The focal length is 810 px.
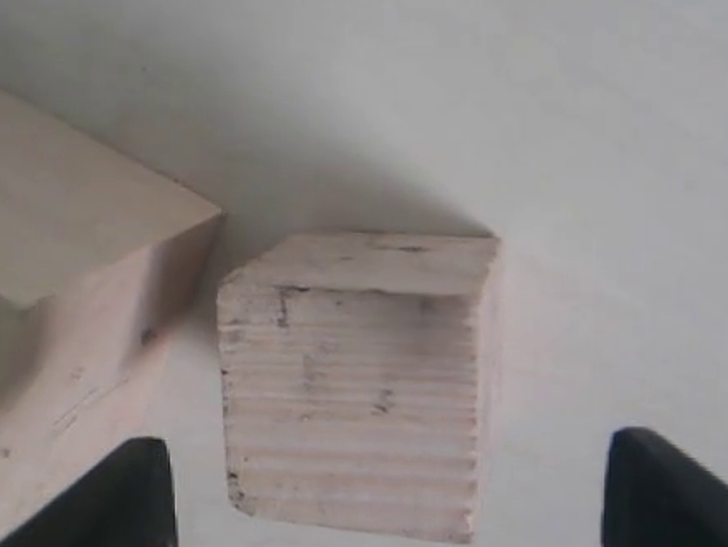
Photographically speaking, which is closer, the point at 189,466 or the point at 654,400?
the point at 654,400

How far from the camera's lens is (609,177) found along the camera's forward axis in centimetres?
17.8

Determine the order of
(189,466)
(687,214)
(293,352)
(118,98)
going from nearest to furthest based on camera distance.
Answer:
(293,352)
(687,214)
(118,98)
(189,466)

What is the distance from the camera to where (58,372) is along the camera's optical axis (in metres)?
0.154

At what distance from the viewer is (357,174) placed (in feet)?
0.630

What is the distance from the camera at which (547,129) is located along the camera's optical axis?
17.9 cm

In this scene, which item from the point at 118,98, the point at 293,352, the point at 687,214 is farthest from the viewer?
the point at 118,98

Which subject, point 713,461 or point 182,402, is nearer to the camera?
point 713,461

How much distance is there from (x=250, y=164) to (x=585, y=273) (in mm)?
84

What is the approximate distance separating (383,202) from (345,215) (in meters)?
0.010

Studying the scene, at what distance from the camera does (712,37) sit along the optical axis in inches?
6.55

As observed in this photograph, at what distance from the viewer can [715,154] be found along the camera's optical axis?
0.564 feet

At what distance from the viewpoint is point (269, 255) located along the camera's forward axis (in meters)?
0.175

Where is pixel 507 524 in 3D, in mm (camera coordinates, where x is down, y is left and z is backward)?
(64, -36, -207)

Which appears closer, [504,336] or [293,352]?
[293,352]

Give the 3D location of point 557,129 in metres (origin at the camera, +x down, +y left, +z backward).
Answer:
(-0.032, -0.043, -0.178)

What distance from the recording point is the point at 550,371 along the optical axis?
0.193m

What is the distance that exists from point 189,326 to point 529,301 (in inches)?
3.45

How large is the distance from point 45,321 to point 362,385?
0.057 m

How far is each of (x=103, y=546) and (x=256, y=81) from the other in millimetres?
129

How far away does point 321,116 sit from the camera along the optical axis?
0.190 metres

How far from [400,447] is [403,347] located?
2.0cm

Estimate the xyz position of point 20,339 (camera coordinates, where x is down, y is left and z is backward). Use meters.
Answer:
(0.011, 0.056, -0.135)
